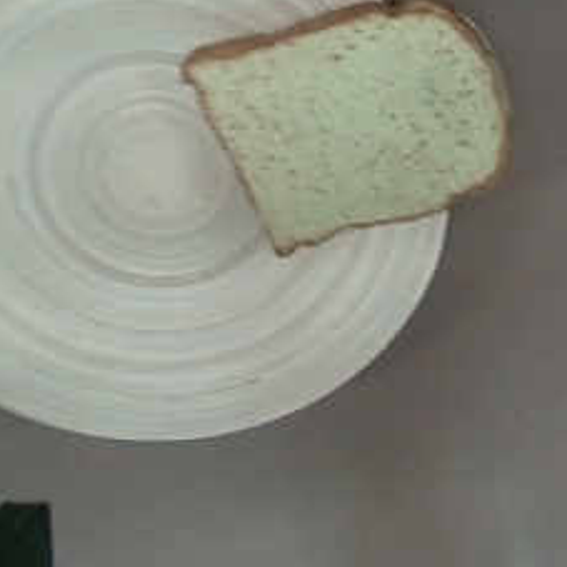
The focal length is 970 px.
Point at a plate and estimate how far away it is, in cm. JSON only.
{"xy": [53, 231], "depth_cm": 51.5}
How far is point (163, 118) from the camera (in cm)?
50.1
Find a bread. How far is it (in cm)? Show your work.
Location: (363, 113)
Endpoints: (229, 154), (501, 80)
Span in the image = sqrt((501 - 229)**2 + (154 - 80)**2) = 282 px
Real span ~ 14.3 cm
Depth = focal length * real span / span in the image = 970 * 14.3 / 282 = 49.2 cm
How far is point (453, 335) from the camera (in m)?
0.579
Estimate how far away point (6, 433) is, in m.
0.571
